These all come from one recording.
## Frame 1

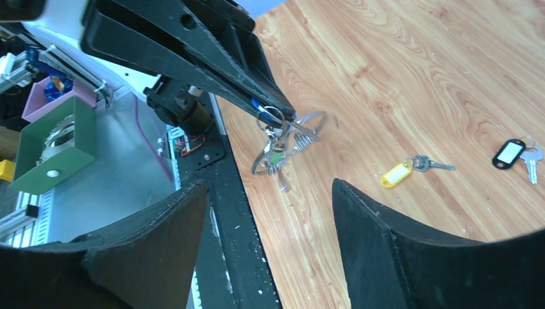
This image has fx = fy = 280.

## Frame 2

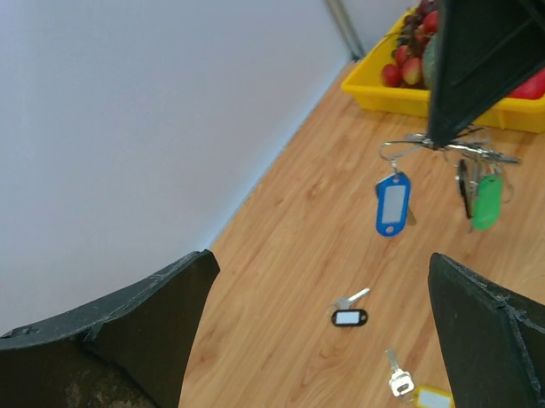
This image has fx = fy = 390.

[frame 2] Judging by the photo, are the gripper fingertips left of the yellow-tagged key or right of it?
left
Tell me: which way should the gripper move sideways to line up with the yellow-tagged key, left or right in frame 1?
right
